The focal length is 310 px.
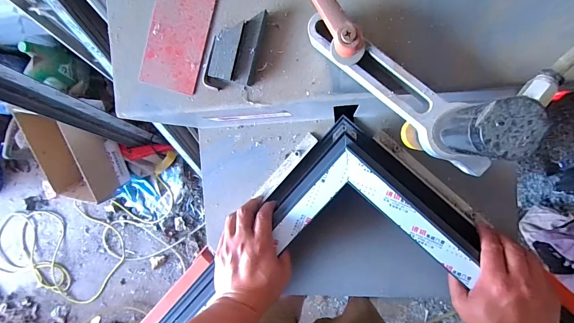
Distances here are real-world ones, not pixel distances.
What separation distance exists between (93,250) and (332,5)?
167.9 centimetres

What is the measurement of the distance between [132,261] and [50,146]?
2.032ft

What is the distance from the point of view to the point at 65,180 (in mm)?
1293

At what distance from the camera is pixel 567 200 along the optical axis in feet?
3.74

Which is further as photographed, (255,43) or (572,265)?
(572,265)

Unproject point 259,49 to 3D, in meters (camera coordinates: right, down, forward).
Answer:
(-0.027, -0.111, 0.310)

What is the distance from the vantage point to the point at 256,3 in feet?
1.03

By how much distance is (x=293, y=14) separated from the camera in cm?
30.8

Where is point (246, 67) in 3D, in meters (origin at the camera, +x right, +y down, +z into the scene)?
(-0.040, -0.092, 0.308)

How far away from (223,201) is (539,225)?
1104 mm

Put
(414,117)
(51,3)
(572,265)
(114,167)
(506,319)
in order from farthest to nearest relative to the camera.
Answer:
1. (114,167)
2. (572,265)
3. (51,3)
4. (506,319)
5. (414,117)

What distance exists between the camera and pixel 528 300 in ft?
1.22

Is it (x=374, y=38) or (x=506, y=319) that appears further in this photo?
(x=506, y=319)

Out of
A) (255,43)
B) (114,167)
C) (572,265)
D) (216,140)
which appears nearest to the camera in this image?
(255,43)

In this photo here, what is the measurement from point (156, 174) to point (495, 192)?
1.23 m

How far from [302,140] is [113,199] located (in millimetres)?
1217

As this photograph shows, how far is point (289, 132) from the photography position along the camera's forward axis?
1.700 ft

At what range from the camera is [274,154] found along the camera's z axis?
1.717ft

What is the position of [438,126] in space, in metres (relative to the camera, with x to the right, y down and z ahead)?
(0.130, -0.030, 0.268)

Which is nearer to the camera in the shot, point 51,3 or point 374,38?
point 374,38

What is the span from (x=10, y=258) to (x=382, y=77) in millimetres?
2003

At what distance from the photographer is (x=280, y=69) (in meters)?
0.31

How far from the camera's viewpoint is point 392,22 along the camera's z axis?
0.968ft
